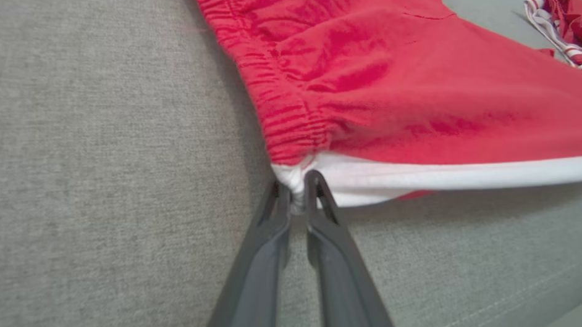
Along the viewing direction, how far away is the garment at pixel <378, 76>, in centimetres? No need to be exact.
17
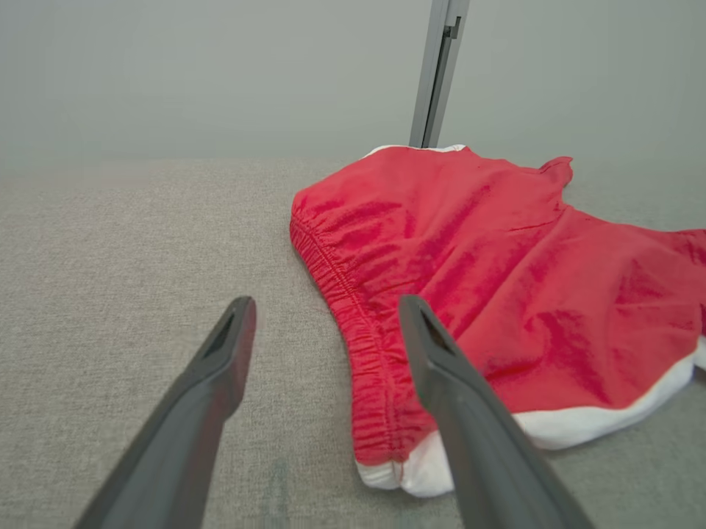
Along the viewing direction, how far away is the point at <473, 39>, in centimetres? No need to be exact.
67
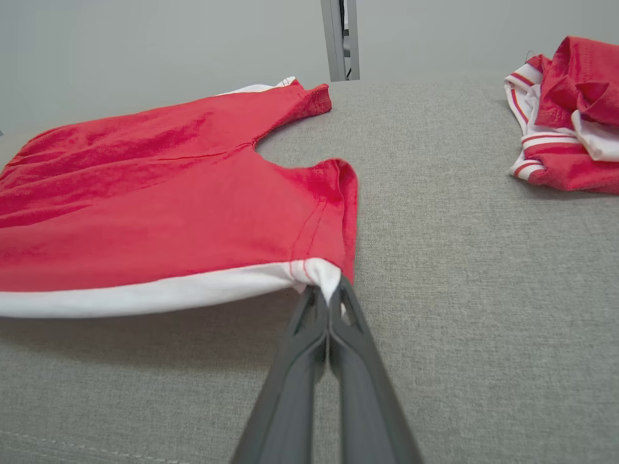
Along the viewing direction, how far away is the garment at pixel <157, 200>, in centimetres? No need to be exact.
23
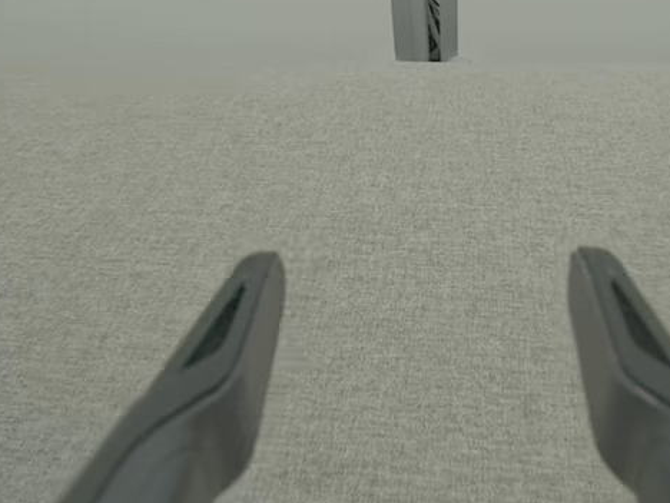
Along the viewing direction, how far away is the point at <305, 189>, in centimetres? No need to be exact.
31
